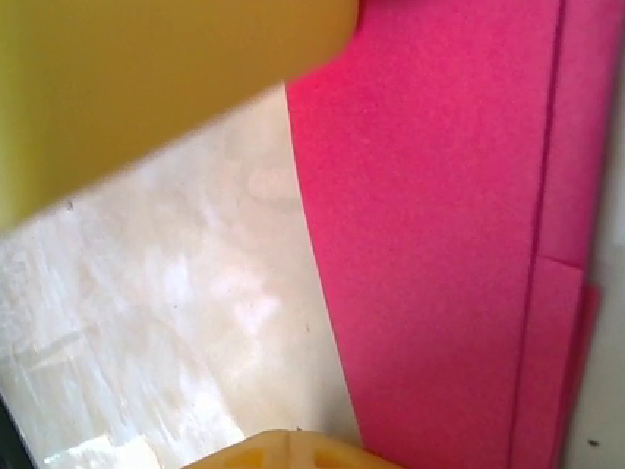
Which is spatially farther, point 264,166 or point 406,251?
point 264,166

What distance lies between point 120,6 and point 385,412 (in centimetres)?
6.1

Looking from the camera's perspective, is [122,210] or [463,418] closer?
[463,418]

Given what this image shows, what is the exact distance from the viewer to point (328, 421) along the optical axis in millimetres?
91

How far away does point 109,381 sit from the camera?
17.4 centimetres

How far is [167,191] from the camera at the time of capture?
0.390 ft

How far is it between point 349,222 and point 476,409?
2.7 cm

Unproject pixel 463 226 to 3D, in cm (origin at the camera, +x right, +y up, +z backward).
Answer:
(1.6, 0.1, -6.2)

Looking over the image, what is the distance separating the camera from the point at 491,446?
66 mm

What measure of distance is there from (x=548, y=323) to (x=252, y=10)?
0.040 m

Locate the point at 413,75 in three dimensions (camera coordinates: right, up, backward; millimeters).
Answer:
(11, 17, -62)

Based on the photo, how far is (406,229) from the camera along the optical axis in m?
0.068

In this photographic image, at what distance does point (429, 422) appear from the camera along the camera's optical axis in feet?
0.236

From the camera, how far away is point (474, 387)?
6.5 centimetres

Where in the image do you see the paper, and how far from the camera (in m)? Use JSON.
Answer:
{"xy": [451, 179], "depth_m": 0.061}

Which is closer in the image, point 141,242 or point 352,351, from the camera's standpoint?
point 352,351

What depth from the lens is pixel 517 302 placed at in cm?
5.9
